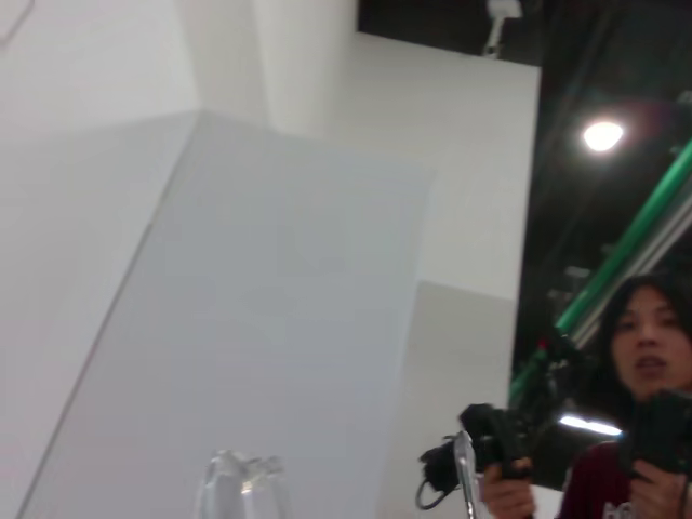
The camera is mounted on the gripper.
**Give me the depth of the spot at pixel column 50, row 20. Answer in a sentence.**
From where the picture was taken, the spot at pixel column 50, row 20 is about 645 mm away.

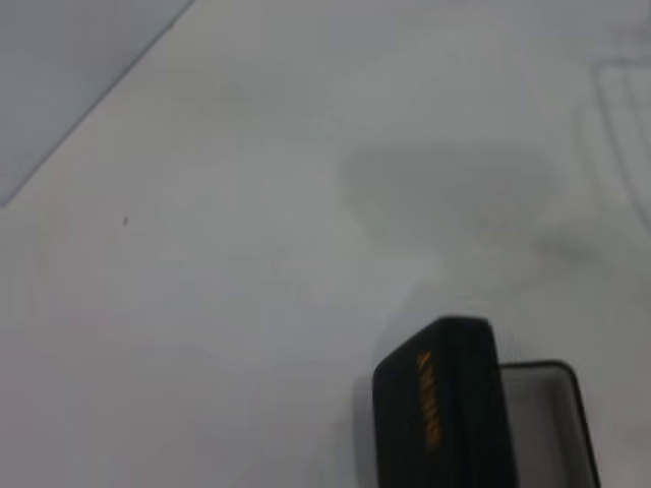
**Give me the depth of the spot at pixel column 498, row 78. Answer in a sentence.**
From where the picture was taken, the spot at pixel column 498, row 78 is about 351 mm away.

